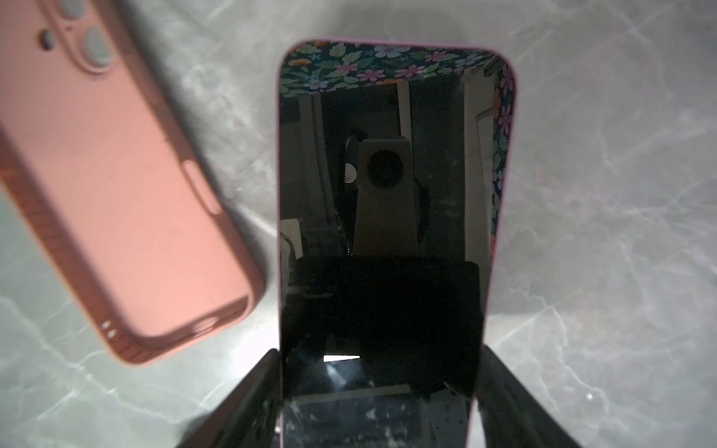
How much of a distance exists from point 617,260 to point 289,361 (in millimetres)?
137

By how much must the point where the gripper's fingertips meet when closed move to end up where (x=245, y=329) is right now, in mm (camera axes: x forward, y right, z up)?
(22, -59, 1)

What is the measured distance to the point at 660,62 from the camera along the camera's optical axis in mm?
92

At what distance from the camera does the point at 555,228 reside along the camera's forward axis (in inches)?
4.09

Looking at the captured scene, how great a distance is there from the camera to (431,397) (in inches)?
2.90

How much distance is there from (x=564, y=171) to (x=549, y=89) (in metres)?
0.030

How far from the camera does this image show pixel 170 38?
9.7 centimetres

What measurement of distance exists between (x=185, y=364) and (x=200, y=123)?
0.107m

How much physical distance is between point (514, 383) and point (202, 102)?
0.143 m

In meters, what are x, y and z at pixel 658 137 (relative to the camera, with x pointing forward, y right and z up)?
(0.097, 0.110, 0.029)

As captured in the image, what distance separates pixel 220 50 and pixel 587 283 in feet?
0.575

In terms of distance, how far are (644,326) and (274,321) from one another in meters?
0.165

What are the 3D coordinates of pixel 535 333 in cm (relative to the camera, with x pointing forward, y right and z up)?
(11.2, 7.2, -4.9)

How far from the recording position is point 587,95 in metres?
0.095

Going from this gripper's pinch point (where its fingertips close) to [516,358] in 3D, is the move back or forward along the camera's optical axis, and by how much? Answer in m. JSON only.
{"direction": "forward", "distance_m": 0.020}

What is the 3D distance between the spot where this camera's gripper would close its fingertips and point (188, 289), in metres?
0.088

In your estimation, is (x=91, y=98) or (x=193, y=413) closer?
(x=91, y=98)

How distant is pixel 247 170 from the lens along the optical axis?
105 millimetres

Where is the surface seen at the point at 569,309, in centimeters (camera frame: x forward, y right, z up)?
(11.0, 8.5, -3.8)

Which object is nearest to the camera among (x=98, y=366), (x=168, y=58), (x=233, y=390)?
(x=233, y=390)

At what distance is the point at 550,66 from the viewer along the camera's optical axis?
94 mm

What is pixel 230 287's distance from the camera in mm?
113

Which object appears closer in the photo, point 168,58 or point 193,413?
point 168,58

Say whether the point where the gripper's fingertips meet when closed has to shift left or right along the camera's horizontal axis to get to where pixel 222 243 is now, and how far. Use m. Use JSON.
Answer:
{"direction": "left", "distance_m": 0.065}

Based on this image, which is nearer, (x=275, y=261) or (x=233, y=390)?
(x=233, y=390)

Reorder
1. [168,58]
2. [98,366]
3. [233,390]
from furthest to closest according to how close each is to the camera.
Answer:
[98,366], [168,58], [233,390]

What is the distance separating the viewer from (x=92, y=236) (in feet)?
0.366
